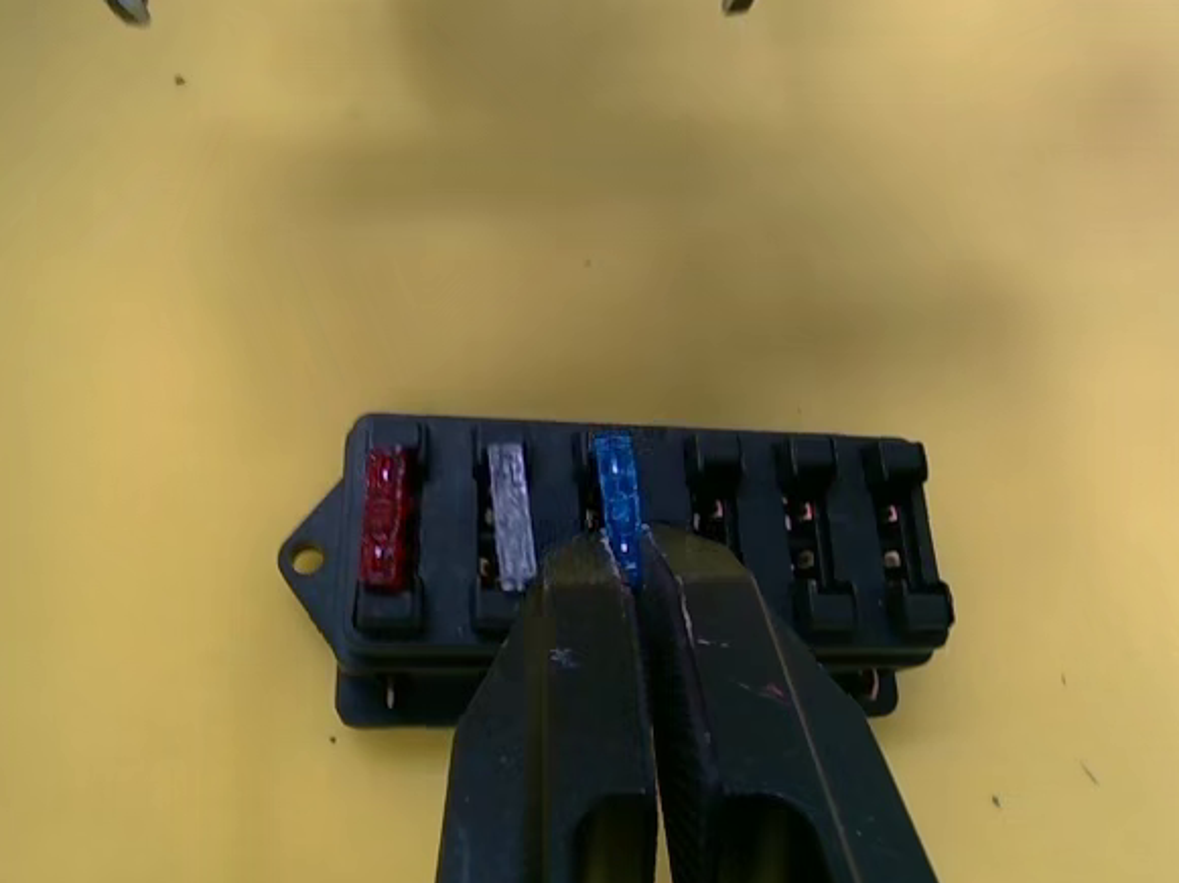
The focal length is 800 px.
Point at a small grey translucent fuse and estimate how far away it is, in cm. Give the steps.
Position in the image: (512, 526)
Edges: (504, 443), (519, 590)
Size in the image = sqrt((519 - 504)^2 + (590 - 443)^2) = 148 px
Physical size: about 2.1 cm
Depth = focal length * physical size / size in the image = 800 * 2.1 / 148 = 11.4 cm
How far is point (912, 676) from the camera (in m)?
0.133
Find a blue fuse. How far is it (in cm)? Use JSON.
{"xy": [611, 447], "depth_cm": 11.1}
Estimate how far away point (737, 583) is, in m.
0.075
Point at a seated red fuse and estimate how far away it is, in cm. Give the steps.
Position in the image: (386, 508)
Edges: (384, 591), (388, 451)
Size in the image = sqrt((388 - 384)^2 + (591 - 451)^2) = 140 px
Physical size: about 2.0 cm
Depth = focal length * physical size / size in the image = 800 * 2.0 / 140 = 11.4 cm
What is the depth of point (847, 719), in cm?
6.5
